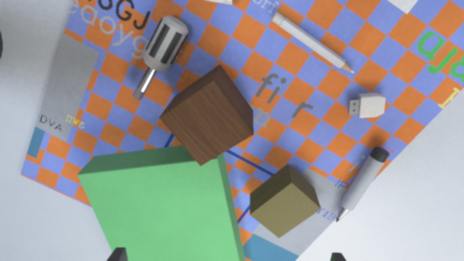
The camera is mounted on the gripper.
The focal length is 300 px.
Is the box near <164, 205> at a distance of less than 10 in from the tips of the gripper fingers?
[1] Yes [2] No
1
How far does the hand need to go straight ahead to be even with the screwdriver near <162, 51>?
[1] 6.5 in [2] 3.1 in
1
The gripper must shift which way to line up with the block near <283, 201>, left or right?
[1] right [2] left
1
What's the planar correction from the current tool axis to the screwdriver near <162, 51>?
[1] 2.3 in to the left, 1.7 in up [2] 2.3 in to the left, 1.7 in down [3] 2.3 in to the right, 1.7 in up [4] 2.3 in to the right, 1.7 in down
1
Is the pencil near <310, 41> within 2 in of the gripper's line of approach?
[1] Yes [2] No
2
